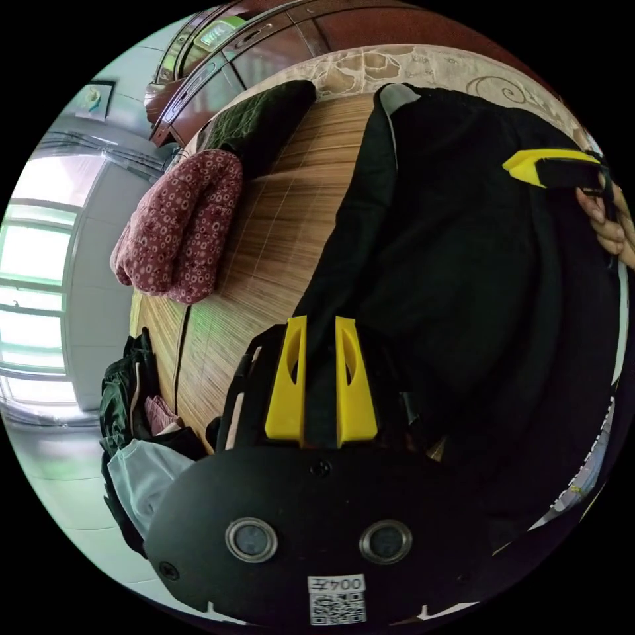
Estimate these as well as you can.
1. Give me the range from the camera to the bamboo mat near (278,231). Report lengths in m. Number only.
0.260
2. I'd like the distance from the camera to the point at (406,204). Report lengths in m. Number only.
0.171
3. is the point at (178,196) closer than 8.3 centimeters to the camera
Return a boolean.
false
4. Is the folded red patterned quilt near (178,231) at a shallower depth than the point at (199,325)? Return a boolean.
true
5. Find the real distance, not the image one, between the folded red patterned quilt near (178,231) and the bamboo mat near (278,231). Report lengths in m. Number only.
0.161
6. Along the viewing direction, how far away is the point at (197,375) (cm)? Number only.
34.4
